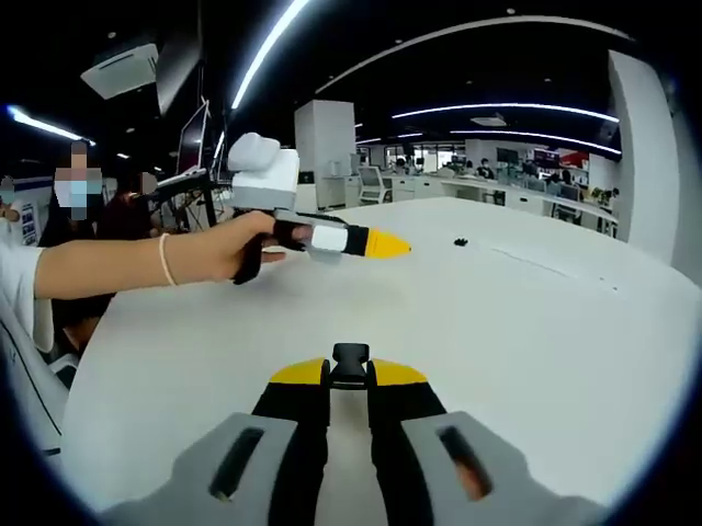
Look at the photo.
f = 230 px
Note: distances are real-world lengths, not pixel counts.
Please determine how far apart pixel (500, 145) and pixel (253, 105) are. 5.80 meters
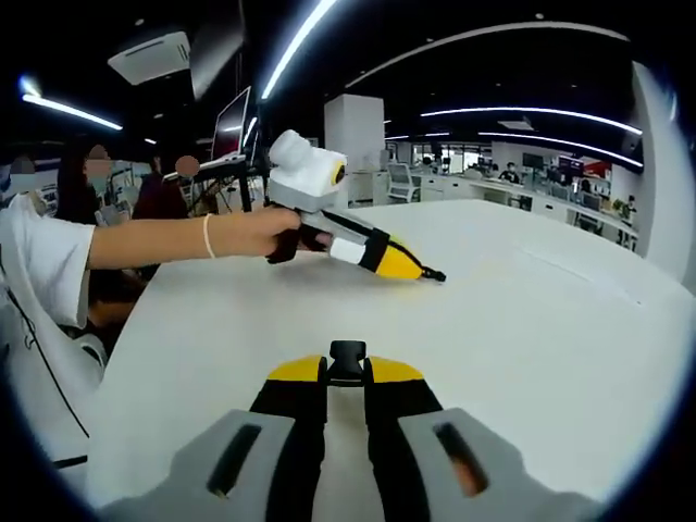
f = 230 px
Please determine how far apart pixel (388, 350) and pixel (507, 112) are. 5.49 meters
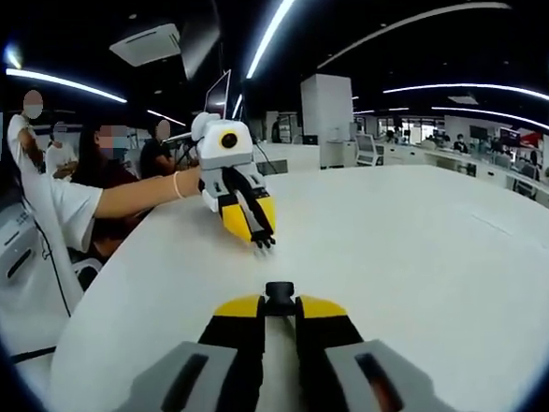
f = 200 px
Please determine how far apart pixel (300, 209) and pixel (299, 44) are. 4.01 meters
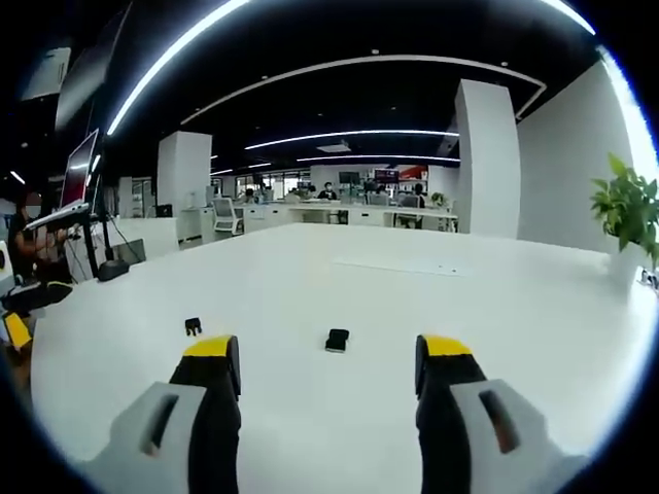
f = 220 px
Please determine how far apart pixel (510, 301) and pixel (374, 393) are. 0.28 meters
